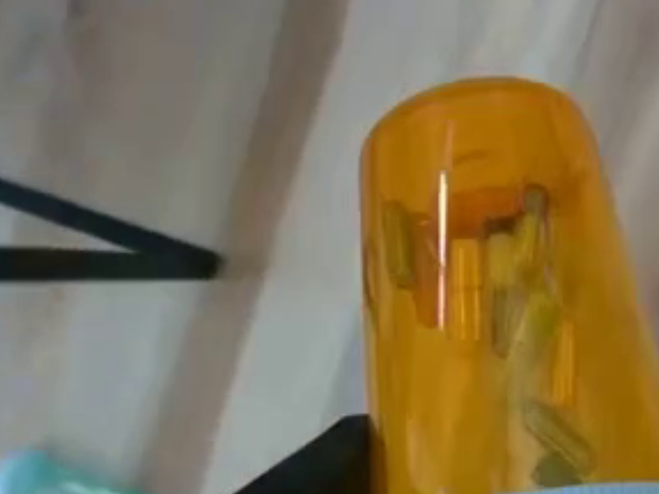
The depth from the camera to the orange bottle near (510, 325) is 0.089 m.
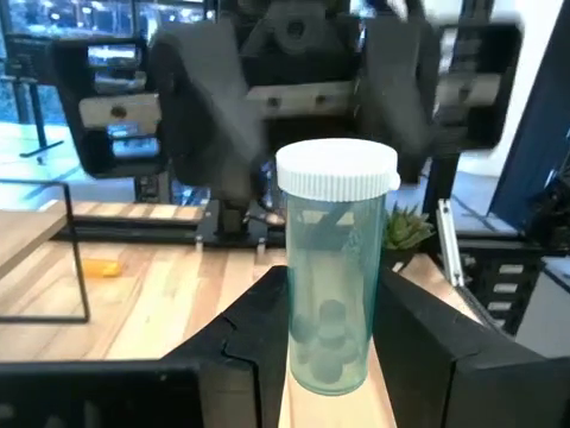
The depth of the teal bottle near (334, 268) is 0.090 m.
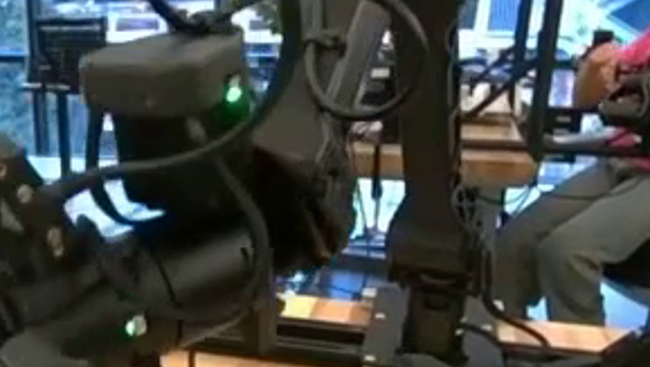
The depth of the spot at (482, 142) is 1.978 m.
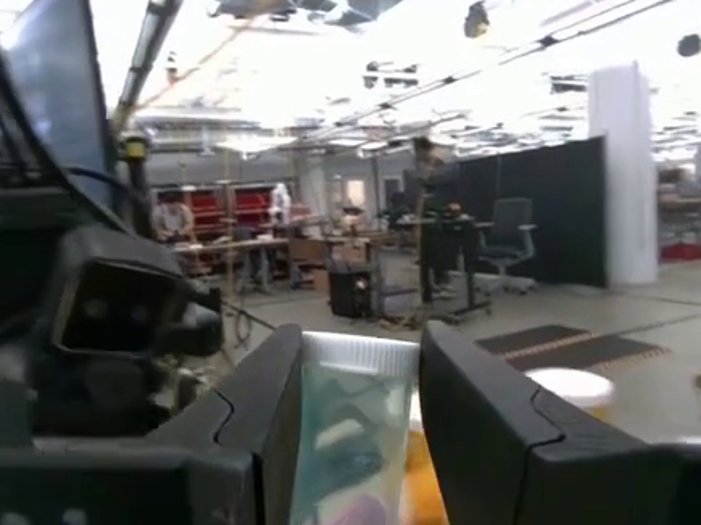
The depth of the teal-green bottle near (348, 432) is 0.107 m.
